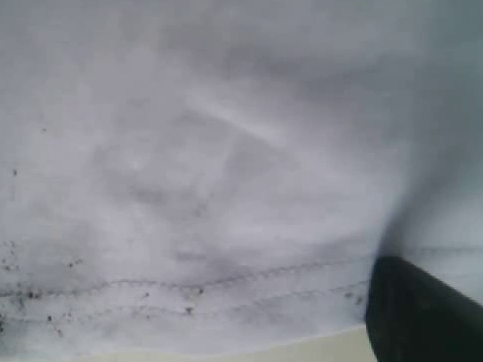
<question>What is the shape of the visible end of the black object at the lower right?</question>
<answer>The visible end of the black object is rounded.</answer>
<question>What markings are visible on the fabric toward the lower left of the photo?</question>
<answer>Small dark specks</answer>
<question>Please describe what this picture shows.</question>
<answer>The picture shows a close view of pale, wrinkled fabric with a stitched hem and scattered dark specks, with a black object at the lower right.</answer>
